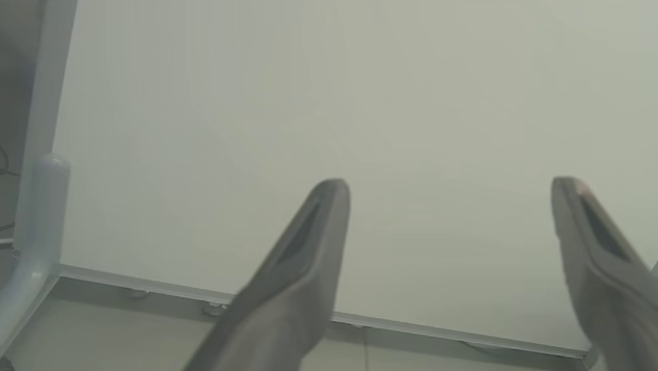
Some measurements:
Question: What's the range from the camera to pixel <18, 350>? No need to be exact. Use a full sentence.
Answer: The distance between the camera and pixel <18, 350> comes out to 0.75 m.

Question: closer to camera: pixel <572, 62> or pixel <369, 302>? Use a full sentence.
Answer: Of pixel <572, 62> and pixel <369, 302>, the one in front from the camera's view is pixel <572, 62>.

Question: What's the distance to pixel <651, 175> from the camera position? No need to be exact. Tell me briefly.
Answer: The z-distance from the camera to pixel <651, 175> is 0.73 m.

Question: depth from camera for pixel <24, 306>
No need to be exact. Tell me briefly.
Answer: The distance from the camera to pixel <24, 306> is 0.72 m.

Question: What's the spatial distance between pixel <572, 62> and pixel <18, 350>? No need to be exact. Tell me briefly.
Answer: As the crow flies, pixel <572, 62> to pixel <18, 350> is 0.79 m.

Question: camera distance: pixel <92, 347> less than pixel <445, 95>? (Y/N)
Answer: N

